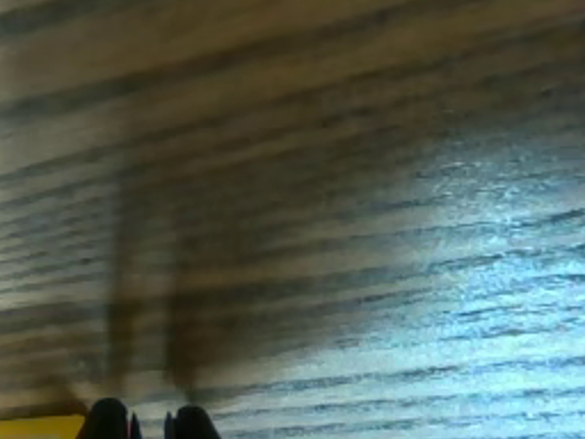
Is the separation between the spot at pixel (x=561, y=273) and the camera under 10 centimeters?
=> Yes.
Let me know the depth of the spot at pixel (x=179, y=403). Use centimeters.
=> Approximately 10.3 centimeters.
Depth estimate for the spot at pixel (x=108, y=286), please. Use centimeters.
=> 9.2 centimeters from the camera.
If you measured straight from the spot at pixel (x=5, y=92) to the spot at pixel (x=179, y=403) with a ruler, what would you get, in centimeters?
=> roughly 5.0 centimeters
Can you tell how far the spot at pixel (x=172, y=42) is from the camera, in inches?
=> Around 2.8 inches.
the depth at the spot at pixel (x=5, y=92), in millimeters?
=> Around 77 millimeters.
